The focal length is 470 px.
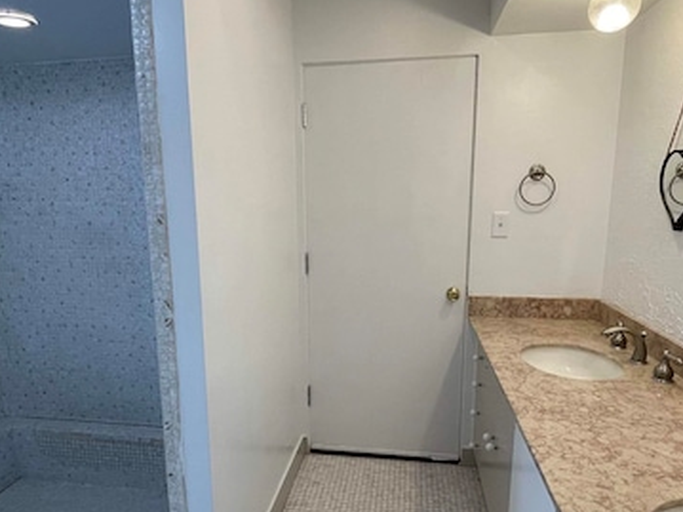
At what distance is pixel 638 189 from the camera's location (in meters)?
1.98

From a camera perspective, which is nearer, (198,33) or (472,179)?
(198,33)

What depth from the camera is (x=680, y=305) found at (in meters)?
1.64

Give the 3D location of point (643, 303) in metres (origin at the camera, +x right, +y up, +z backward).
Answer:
(1.20, -0.20, -1.89)

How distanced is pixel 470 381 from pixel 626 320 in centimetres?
79

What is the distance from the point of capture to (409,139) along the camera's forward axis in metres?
2.34

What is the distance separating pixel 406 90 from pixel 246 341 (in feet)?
4.69

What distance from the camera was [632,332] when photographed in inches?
73.1

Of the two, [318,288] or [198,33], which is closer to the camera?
[198,33]

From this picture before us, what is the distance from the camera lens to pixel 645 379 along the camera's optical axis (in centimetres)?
158

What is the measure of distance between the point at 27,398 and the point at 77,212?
1198 mm

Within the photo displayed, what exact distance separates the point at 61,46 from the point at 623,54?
2.52 metres

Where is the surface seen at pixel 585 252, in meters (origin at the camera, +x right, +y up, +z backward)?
(1.16, 0.01, -2.28)

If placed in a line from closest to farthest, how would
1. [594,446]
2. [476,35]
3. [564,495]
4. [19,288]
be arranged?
[564,495] < [594,446] < [476,35] < [19,288]

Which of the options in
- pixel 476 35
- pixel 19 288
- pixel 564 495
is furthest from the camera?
pixel 19 288

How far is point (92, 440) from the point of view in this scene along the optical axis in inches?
100

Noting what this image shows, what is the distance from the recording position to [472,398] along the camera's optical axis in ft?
7.98

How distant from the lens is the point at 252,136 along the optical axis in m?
1.74

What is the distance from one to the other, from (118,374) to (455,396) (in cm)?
192

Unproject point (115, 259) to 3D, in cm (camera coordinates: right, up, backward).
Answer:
(-127, -3, -257)

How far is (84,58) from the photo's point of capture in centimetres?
242

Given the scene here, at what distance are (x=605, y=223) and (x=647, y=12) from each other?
86cm

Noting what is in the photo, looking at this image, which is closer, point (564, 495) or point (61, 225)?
point (564, 495)
